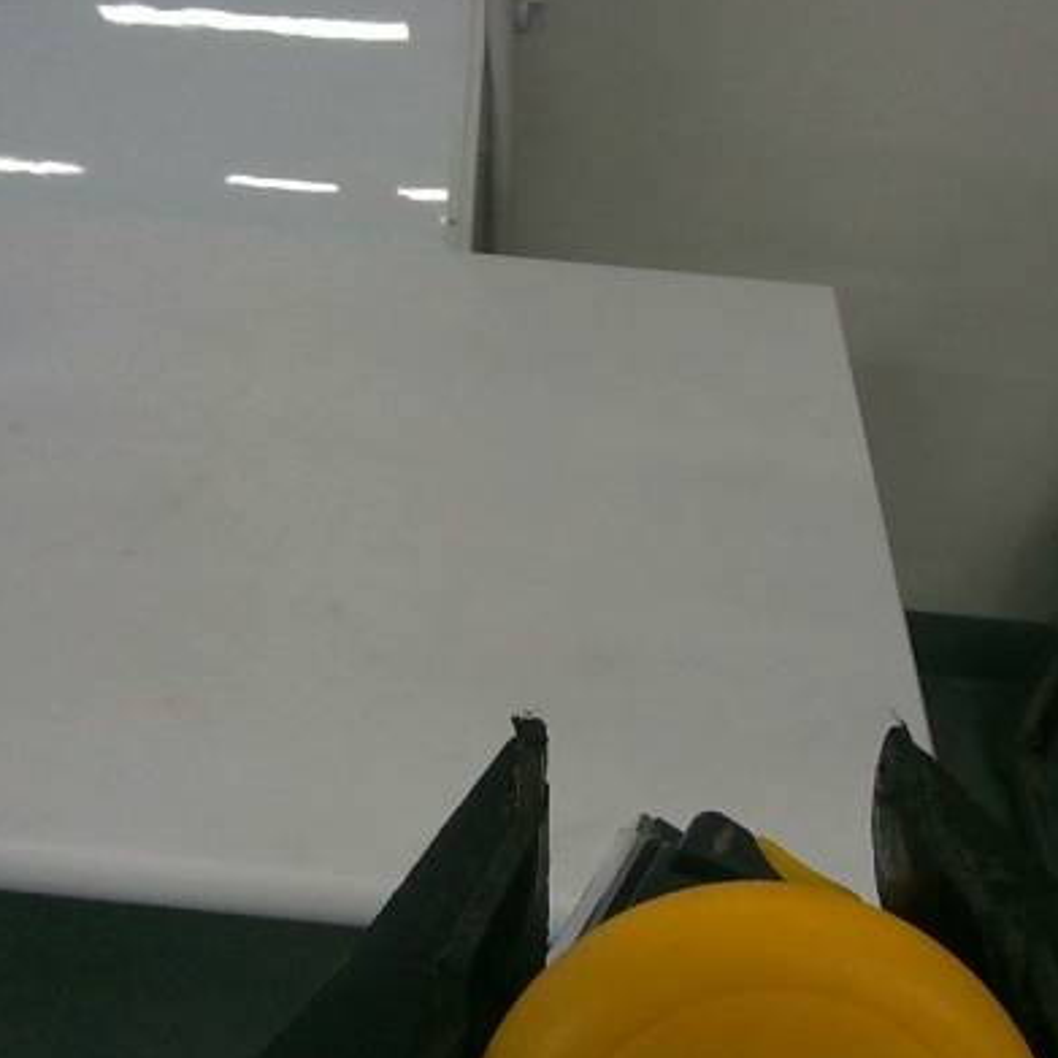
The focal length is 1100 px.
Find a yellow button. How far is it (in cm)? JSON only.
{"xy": [772, 1032], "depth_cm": 6.5}
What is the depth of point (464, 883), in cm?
7.7
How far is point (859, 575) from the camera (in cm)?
52.8
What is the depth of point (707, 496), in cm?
56.3
